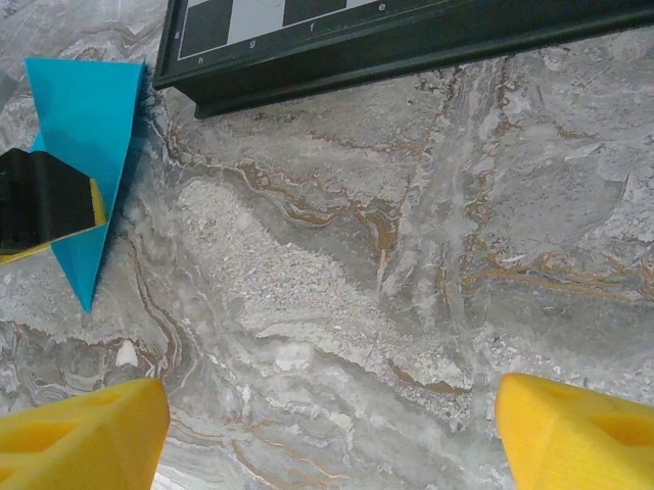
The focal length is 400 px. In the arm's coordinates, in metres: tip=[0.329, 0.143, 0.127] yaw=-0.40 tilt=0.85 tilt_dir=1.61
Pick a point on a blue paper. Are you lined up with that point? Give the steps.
Blue paper: pixel (85, 99)
Spot straight below the gripper: (434, 381)
Offset right in the image ~ -0.246 m
Offset up in the image ~ 0.216 m
Image right, in the arm's axes = (cos(yaw), sin(yaw)) = (cos(-0.40), sin(-0.40)) = (0.921, -0.389)
Image up, in the arm's axes = (-sin(yaw), cos(yaw)) = (0.389, 0.921)
Move = offset right * image right + offset up * image up = -0.246 * (0.921, -0.389) + 0.216 * (0.389, 0.921) = (-0.143, 0.295) m
Goal = tip + move = (0.329, 0.143) + (-0.143, 0.295) = (0.186, 0.438) m
Distance to move = sqrt((-0.143)**2 + 0.295**2) = 0.328 m
Lined up (within 0.02 m)? 0.328 >= 0.02, so no
